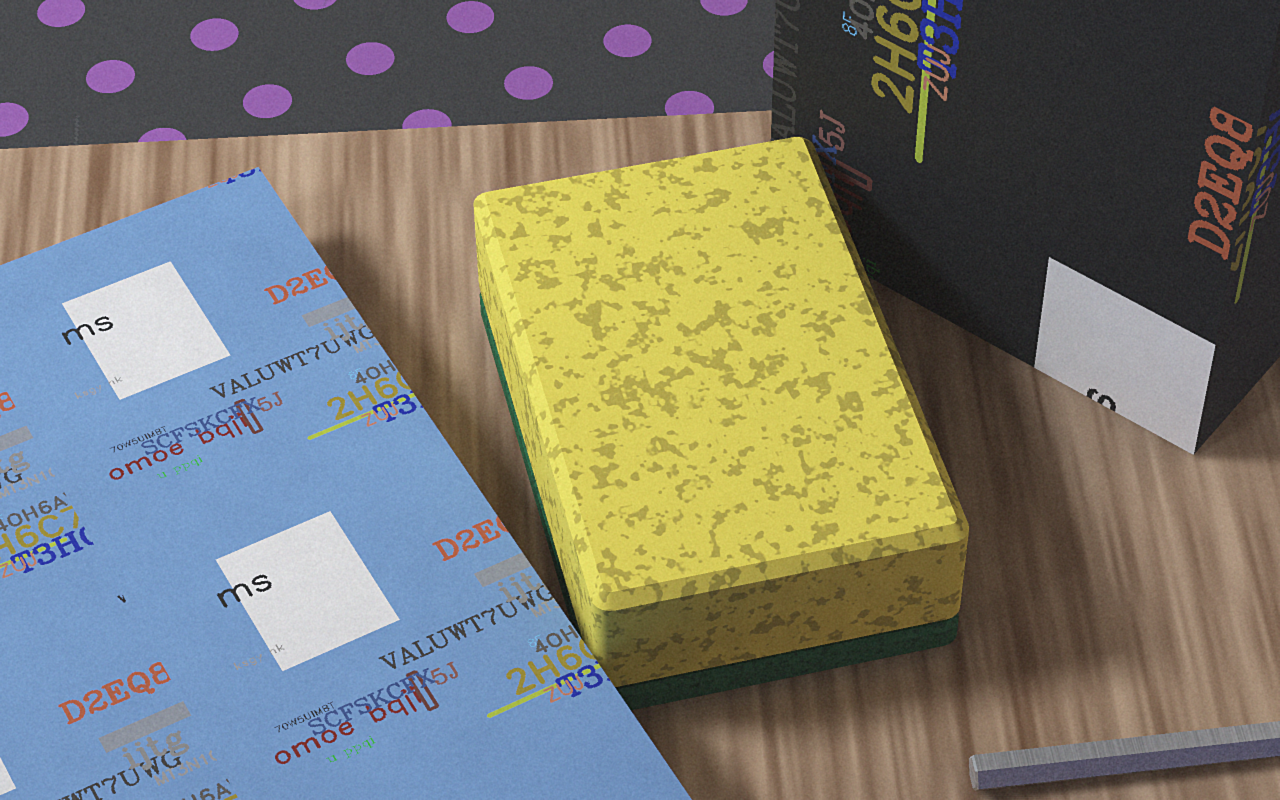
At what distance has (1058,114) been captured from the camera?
48.9 cm

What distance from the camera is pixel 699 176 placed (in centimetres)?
52.4

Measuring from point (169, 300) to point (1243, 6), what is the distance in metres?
0.19

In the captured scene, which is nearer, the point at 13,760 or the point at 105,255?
the point at 13,760

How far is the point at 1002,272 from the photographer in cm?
52.3

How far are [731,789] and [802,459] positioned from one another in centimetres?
5.2

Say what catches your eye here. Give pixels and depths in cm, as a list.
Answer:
- sponge [717, 423]: 48.7 cm

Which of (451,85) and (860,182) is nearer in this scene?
(860,182)

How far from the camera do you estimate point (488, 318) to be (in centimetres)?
53.1

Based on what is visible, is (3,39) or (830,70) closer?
(830,70)

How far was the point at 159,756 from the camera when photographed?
463 mm

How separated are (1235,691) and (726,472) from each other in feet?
0.29

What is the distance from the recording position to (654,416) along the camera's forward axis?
19.22 inches

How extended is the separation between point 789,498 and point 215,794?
9.8 centimetres

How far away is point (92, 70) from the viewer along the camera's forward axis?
58.8 centimetres

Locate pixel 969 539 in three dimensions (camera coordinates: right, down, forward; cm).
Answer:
(5.4, 2.3, 50.9)

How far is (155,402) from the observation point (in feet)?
1.67

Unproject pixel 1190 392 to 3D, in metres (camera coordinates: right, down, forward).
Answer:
(0.091, -0.001, 0.510)
